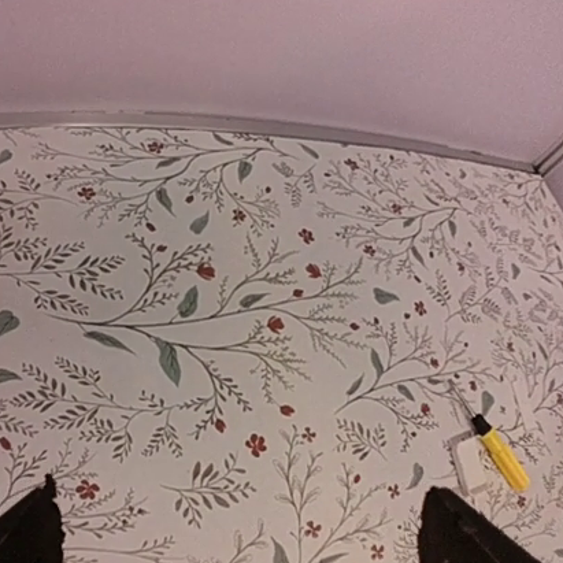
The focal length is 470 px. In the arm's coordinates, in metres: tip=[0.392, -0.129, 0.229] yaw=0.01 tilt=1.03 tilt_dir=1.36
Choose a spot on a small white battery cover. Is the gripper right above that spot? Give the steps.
Small white battery cover: at (467, 459)
Spot straight below the gripper: (126, 525)
Gap right in the image: about 0.307 m
Gap up in the image: about 0.052 m
Image right, in the arm's axes = (cos(yaw), sin(yaw)) = (cos(0.01), sin(0.01)) = (1.000, 0.010)
Image up, in the arm's axes = (-sin(yaw), cos(yaw)) = (-0.010, 1.000)
Move = gap right * image right + gap up * image up = 0.307 * (1.000, 0.010) + 0.052 * (-0.010, 1.000) = (0.306, 0.055) m
Target = tip + move = (0.392, -0.129) + (0.306, 0.055) = (0.698, -0.074) m
Distance to move = sqrt(0.306^2 + 0.055^2) = 0.311 m
Lined up (within 0.02 m)? 0.311 >= 0.02, so no
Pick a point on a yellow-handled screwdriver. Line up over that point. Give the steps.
Yellow-handled screwdriver: at (500, 452)
Spot straight below the gripper: (126, 525)
Gap right in the image: about 0.346 m
Gap up in the image: about 0.055 m
Image right, in the arm's axes = (cos(yaw), sin(yaw)) = (cos(0.01), sin(0.01)) = (1.000, 0.010)
Image up, in the arm's axes = (-sin(yaw), cos(yaw)) = (-0.010, 1.000)
Move = gap right * image right + gap up * image up = 0.346 * (1.000, 0.010) + 0.055 * (-0.010, 1.000) = (0.345, 0.058) m
Target = tip + move = (0.392, -0.129) + (0.345, 0.058) = (0.737, -0.071) m
Distance to move = sqrt(0.345^2 + 0.058^2) = 0.350 m
Lined up before the move (within 0.02 m)? 0.350 >= 0.02, so no
